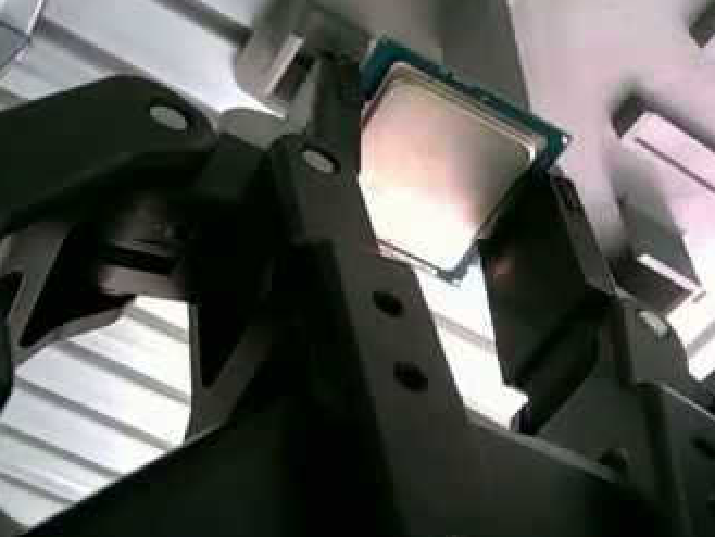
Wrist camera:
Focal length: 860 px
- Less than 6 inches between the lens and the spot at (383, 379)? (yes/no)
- yes
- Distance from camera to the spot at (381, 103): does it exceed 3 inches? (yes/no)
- yes
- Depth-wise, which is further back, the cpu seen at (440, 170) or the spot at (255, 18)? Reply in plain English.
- Between the cpu seen at (440, 170) and the spot at (255, 18), the object deeper in the scene is the spot at (255, 18).
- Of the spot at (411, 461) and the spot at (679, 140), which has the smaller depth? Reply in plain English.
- Comparing how far the spot at (411, 461) and the spot at (679, 140) are from the camera, the nearer is the spot at (411, 461).
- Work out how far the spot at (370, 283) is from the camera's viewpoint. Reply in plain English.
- From the lens, the spot at (370, 283) is about 3.5 inches away.
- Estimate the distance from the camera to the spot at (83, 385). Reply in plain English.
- Along the camera's viewing axis, the spot at (83, 385) is 18.4 inches out.
